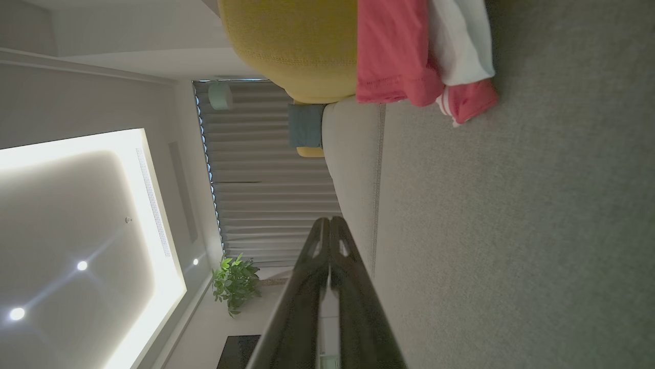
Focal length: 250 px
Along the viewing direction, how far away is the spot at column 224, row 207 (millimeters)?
3960 mm
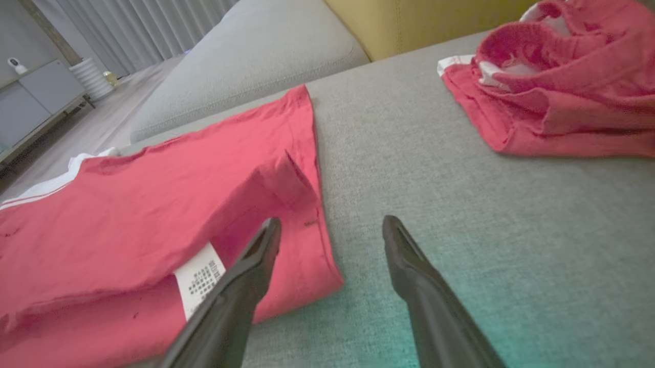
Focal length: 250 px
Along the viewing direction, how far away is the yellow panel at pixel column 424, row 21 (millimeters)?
398 mm
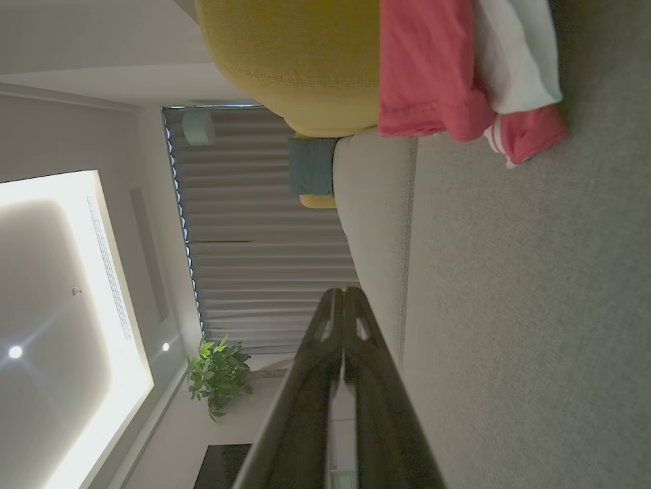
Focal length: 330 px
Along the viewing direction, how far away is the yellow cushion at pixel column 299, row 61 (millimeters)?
502 mm
